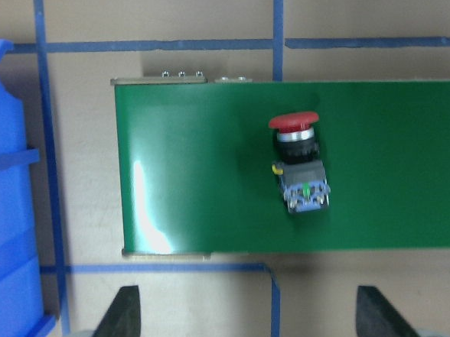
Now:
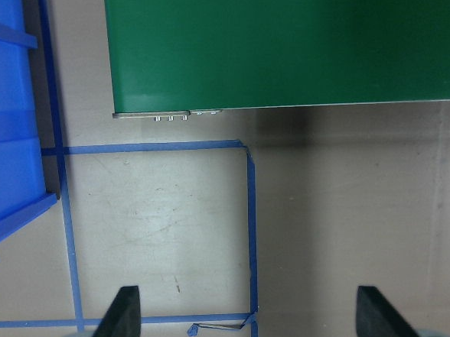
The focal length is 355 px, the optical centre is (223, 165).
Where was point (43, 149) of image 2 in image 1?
[42, 267]
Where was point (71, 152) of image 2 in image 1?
[73, 270]
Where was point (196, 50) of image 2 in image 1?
[220, 187]
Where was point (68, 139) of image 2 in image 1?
[70, 257]
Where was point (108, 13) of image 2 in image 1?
[120, 144]
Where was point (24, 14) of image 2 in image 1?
[26, 123]
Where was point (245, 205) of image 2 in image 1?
[267, 333]
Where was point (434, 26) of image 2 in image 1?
out of view
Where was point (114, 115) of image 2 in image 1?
[124, 253]
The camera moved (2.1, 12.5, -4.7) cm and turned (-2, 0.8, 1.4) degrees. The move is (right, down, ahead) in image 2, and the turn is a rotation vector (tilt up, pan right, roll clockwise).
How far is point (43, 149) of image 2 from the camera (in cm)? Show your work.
In image 1: (42, 267)
Lens distortion: small
With the camera's turn undone = (42, 267) rotated by (2, -0.8, -1.4) degrees = (40, 259)
Shift in y = 259 - 149 = 110 px
Pixels from centre = 259 - 165 = 94 px
Depth = (focal length * move down - pixels from centre * move ahead) / shift = (355 * 12.5 - 94 * (-4.7)) / 110 = (4437.5 - (-441.8)) / 110 = 4879.3 / 110 = 44.4 cm
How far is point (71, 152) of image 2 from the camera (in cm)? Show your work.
In image 1: (73, 270)
Lens distortion: small
With the camera's turn undone = (73, 270) rotated by (2, -0.8, -1.4) degrees = (71, 261)
Shift in y = 261 - 152 = 109 px
Pixels from centre = 261 - 165 = 96 px
Depth = (focal length * move down - pixels from centre * move ahead) / shift = (355 * 12.5 - 96 * (-4.7)) / 109 = (4437.5 - (-451.2)) / 109 = 4888.7 / 109 = 44.9 cm
